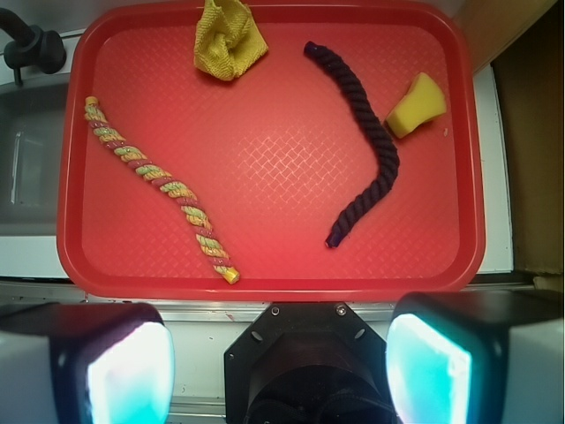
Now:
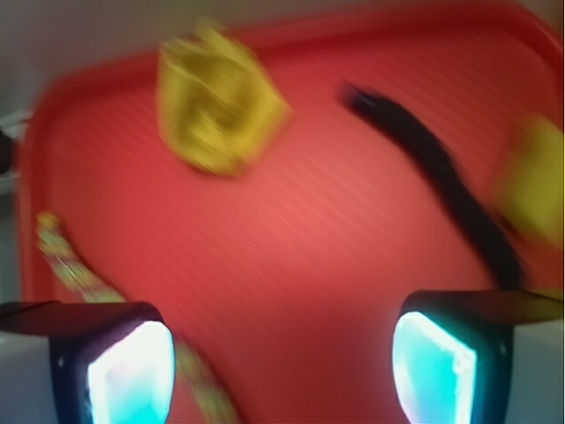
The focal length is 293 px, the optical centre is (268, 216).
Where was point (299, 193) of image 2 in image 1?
[270, 101]
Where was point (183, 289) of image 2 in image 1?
[185, 154]
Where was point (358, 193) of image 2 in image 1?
[306, 105]
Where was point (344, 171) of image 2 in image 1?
[299, 92]
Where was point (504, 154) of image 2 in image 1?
[398, 94]
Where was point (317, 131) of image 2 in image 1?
[286, 65]
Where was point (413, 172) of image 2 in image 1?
[341, 97]
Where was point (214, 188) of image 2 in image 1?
[215, 92]
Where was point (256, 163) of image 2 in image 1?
[244, 80]
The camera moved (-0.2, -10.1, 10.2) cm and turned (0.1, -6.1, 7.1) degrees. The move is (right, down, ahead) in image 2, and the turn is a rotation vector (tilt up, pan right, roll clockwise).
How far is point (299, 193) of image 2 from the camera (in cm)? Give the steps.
Same point in image 1: (270, 101)
Lens distortion: small
Corrected for the turn = (270, 101) rotated by (-0.1, 6.1, -7.1) degrees = (287, 100)
Shift in y = 100 - 193 = -93 px
Pixels from centre = 100 - 216 = -116 px
Depth = (focal length * move down - pixels from centre * move ahead) / shift = (293 * (-10.1) - (-116) * 10.2) / (-93) = (-2959.3 - (-1183.2)) / (-93) = -1776.1 / (-93) = 19.1 cm
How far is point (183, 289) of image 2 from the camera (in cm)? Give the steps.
Same point in image 1: (185, 154)
Lens distortion: small
Corrected for the turn = (185, 154) rotated by (-0.1, 6.1, -7.1) degrees = (211, 165)
Shift in y = 165 - 289 = -124 px
Pixels from centre = 165 - 216 = -51 px
Depth = (focal length * move down - pixels from centre * move ahead) / shift = (293 * (-10.1) - (-51) * 10.2) / (-124) = (-2959.3 - (-520.2)) / (-124) = -2439.1 / (-124) = 19.7 cm
